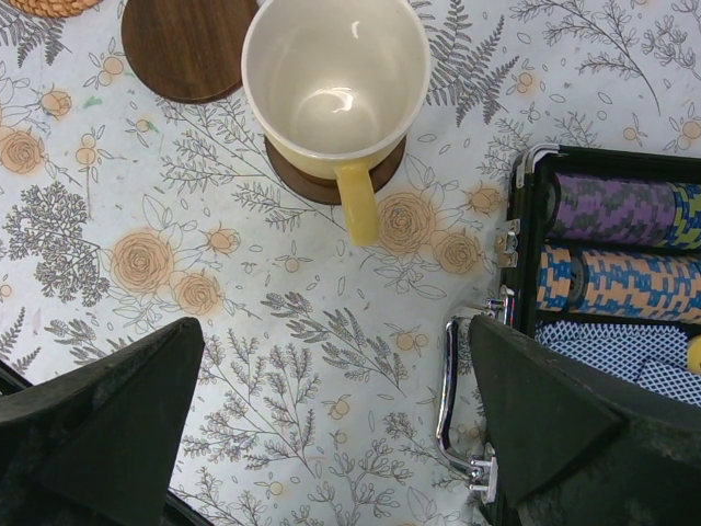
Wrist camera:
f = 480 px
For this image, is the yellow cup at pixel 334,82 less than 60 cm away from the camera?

Yep.

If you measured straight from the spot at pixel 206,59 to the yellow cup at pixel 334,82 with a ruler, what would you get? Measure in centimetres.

8.4

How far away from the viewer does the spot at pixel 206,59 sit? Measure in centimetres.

29.9

